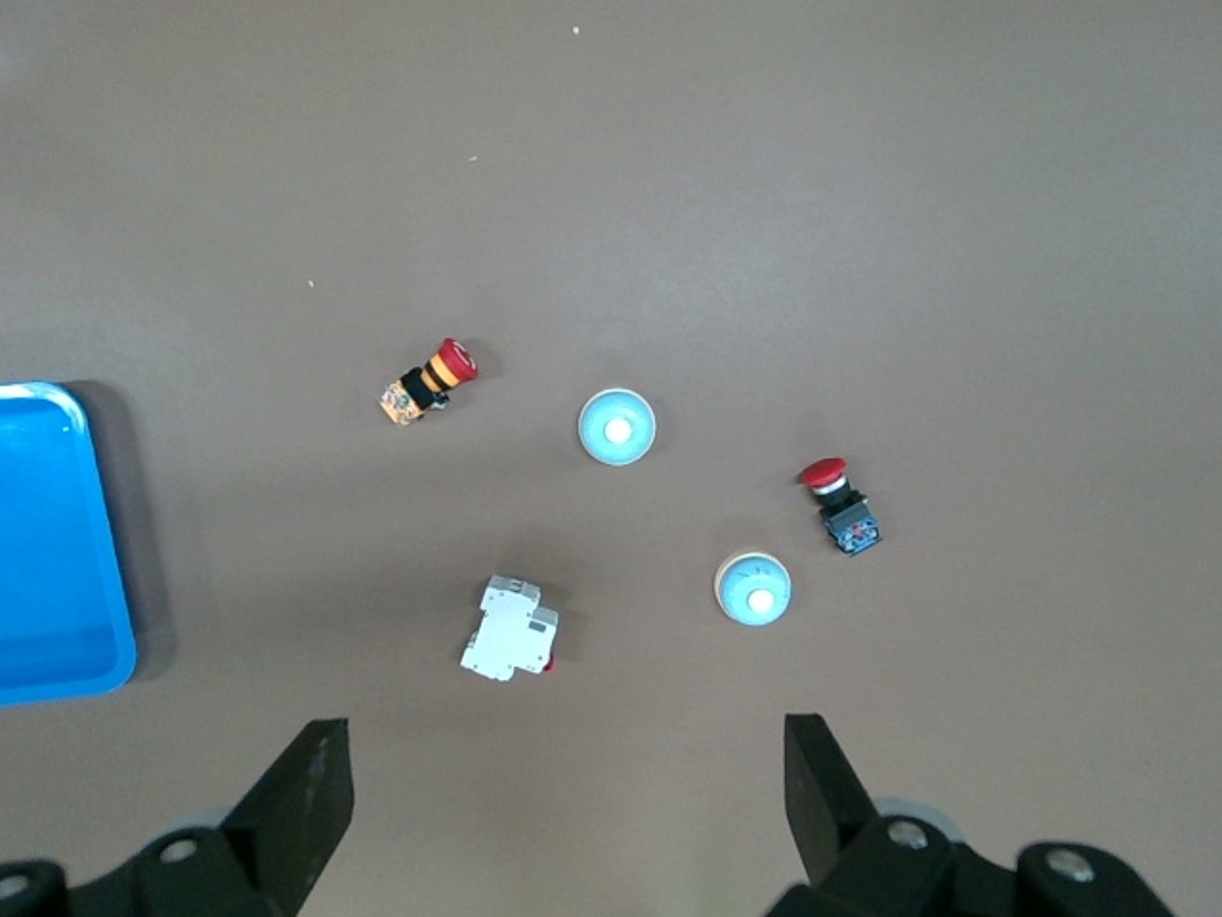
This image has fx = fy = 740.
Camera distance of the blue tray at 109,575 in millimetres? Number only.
599
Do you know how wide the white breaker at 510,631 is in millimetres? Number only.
63
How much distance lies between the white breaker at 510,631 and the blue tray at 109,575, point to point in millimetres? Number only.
331
